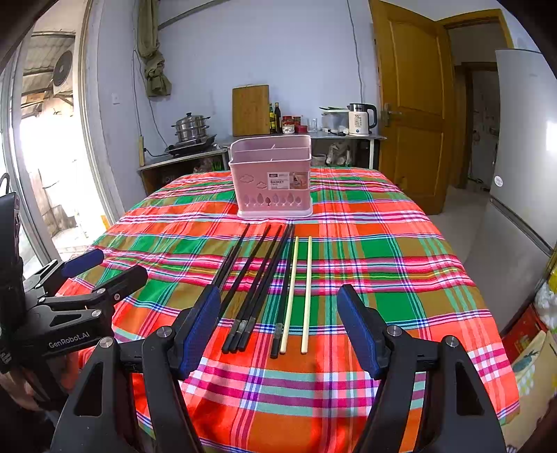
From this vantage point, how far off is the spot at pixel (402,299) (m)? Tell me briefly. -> Depth: 0.21 m.
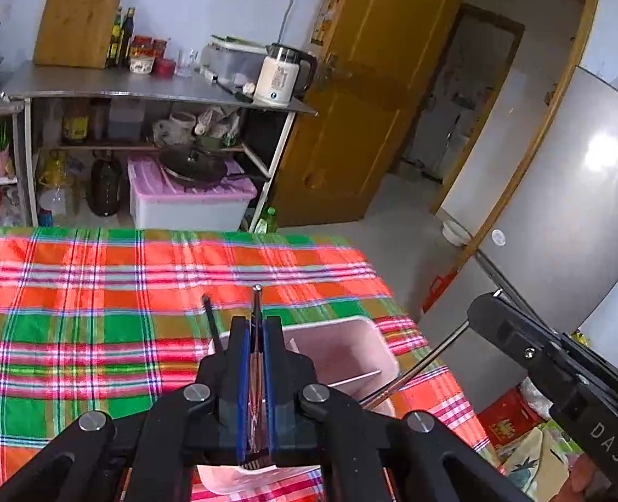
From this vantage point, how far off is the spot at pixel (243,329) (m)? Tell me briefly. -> Depth: 0.11 m.
